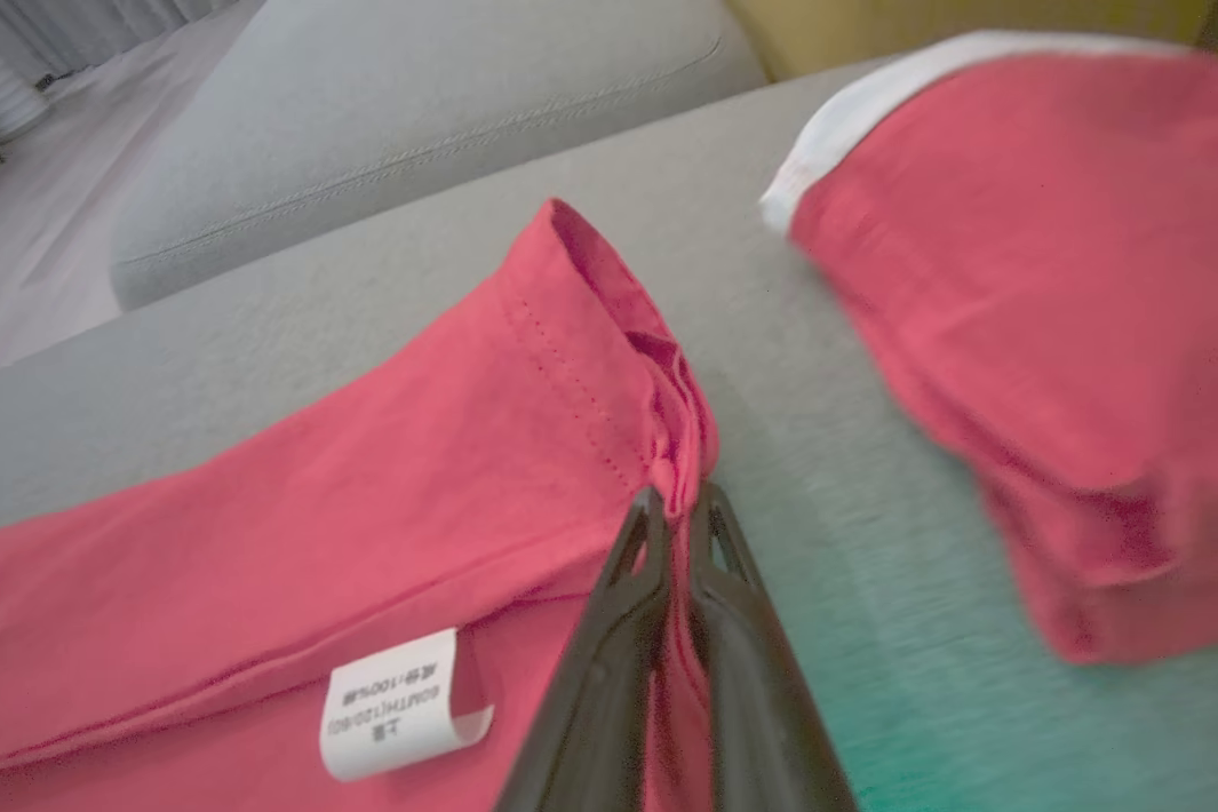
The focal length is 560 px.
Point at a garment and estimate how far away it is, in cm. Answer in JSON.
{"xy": [1090, 213], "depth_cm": 11.7}
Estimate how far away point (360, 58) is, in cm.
43.6
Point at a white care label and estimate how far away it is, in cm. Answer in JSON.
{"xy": [389, 724], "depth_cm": 11.0}
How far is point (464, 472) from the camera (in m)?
0.142
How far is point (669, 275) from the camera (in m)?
0.188
